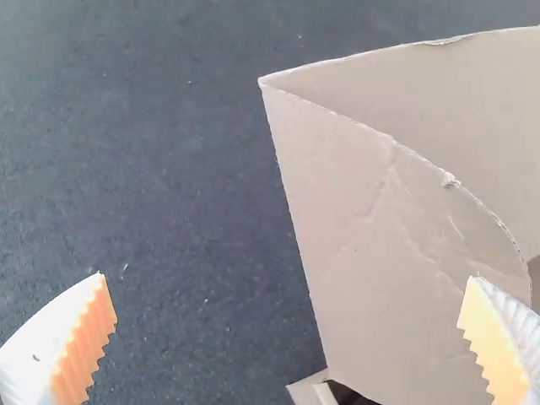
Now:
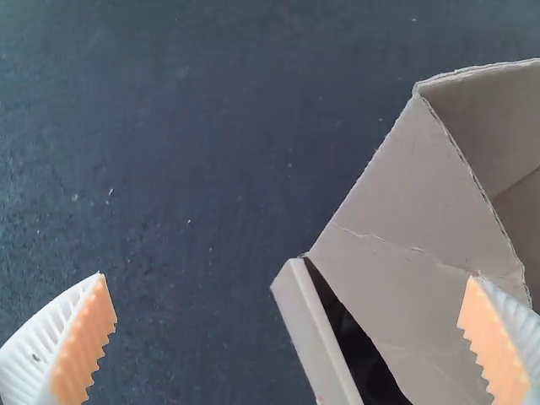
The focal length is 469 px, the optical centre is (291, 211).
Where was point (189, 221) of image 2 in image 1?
[206, 300]
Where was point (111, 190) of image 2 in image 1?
[126, 264]
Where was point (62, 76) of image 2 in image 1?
[73, 137]
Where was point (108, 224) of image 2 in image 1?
[123, 299]
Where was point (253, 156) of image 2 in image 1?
[271, 234]
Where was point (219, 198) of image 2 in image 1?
[237, 278]
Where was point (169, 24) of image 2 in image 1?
[183, 87]
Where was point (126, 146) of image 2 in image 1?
[140, 219]
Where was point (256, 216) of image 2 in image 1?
[273, 297]
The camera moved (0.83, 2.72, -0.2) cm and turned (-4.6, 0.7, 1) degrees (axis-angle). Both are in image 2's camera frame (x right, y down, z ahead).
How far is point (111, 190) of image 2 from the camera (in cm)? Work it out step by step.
In image 1: (126, 264)
Lens distortion: too large to triangulate
Estimated depth ≈ 28.4 cm
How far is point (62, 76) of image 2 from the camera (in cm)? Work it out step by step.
In image 1: (73, 137)
Lens distortion: too large to triangulate
Estimated depth ≈ 30.4 cm
